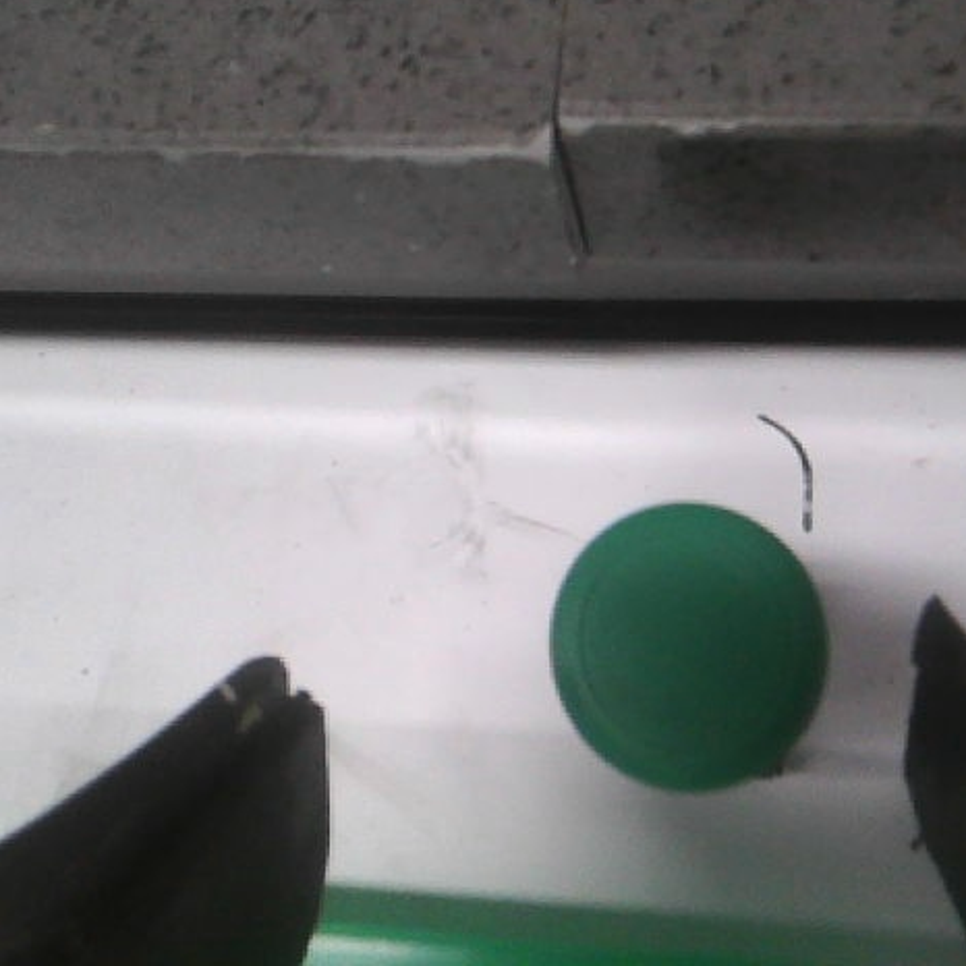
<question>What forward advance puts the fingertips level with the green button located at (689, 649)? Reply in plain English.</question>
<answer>The along-axis distance from the fingertips to the green button located at (689, 649) works out to 2.2cm.</answer>
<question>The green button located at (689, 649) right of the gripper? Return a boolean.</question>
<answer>true</answer>
